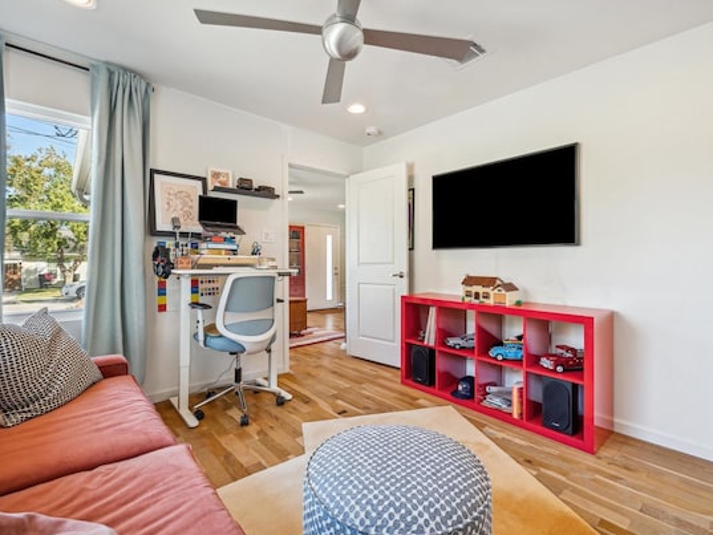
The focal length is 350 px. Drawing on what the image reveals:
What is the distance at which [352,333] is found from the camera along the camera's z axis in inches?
155

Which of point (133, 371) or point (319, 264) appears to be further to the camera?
point (319, 264)

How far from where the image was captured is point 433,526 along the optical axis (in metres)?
0.85

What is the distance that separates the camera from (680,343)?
78.1 inches

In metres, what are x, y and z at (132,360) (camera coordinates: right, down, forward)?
(-1.54, 0.64, 2.43)

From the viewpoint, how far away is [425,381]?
2.91m

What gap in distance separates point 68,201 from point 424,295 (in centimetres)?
277

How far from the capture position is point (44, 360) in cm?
144

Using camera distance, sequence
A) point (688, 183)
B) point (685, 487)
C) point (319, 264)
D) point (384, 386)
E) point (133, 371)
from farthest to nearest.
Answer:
point (319, 264)
point (384, 386)
point (133, 371)
point (688, 183)
point (685, 487)

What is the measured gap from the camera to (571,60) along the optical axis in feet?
7.50

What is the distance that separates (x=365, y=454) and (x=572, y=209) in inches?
85.8

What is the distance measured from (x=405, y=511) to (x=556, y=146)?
8.34 ft

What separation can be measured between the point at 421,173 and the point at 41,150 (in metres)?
2.93

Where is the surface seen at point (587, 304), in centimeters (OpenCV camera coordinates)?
(158, 25, 235)

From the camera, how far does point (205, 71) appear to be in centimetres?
247

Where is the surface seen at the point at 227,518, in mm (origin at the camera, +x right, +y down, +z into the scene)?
(-309, 605, 842)

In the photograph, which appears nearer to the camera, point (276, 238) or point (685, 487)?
point (685, 487)

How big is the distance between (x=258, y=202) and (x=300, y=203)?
440 centimetres

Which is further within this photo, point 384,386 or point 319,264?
point 319,264

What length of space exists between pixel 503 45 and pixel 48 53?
2.83 metres

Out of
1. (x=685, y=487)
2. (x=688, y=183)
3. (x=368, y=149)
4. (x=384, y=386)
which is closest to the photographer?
(x=685, y=487)

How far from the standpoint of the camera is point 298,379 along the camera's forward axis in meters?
3.19

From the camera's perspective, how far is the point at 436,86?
2662mm
